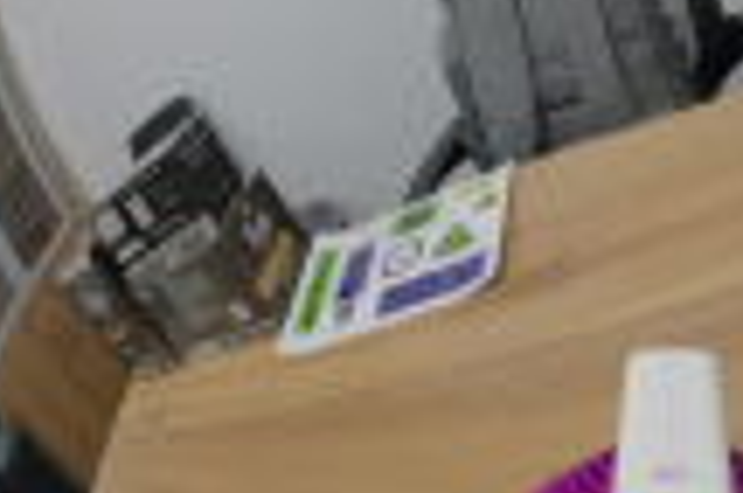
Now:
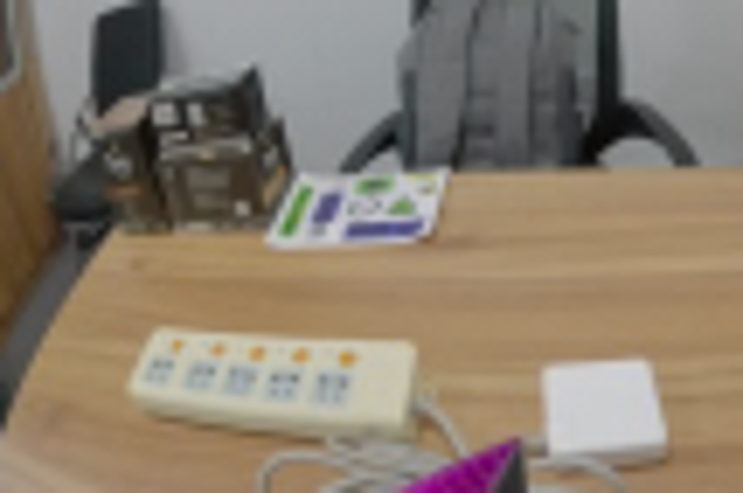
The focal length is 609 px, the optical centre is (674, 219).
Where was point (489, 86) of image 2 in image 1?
[556, 47]
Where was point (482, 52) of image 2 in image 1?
[533, 8]
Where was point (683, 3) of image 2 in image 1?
out of view
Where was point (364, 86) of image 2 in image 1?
[434, 104]
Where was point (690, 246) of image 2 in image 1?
out of view
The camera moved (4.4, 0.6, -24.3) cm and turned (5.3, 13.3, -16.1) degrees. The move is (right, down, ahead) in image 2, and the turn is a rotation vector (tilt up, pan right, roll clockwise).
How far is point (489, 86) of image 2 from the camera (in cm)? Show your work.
In image 1: (556, 47)
Lens distortion: too large to triangulate
Estimated depth: about 98.7 cm
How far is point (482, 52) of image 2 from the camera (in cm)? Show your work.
In image 1: (533, 8)
Lens distortion: too large to triangulate
Estimated depth: about 98.8 cm
